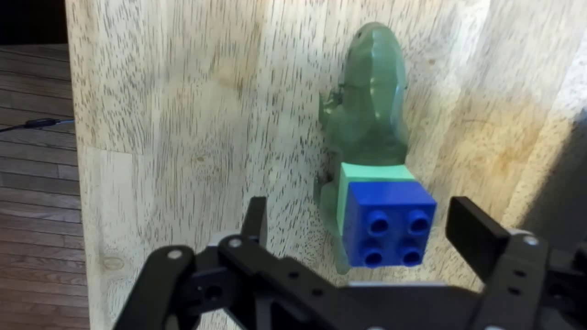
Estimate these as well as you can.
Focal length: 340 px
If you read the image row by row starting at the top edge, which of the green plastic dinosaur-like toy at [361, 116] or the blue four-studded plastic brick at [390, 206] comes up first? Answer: The green plastic dinosaur-like toy.
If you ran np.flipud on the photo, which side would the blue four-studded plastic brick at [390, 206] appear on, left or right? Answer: Right.
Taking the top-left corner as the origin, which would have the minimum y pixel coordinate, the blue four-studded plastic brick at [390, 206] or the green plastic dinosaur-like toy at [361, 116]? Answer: The green plastic dinosaur-like toy.
